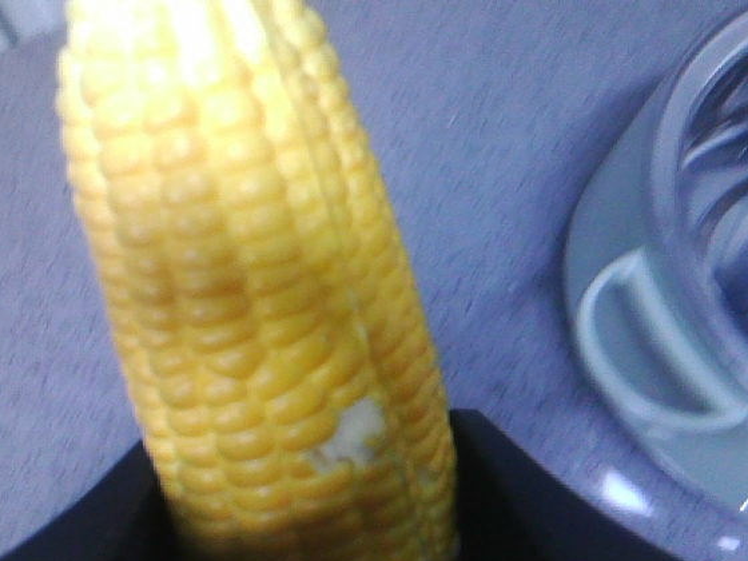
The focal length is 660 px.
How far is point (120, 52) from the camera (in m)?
0.08
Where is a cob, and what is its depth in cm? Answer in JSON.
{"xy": [273, 343], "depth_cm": 8.4}
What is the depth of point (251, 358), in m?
0.08
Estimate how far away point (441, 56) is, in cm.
43.8
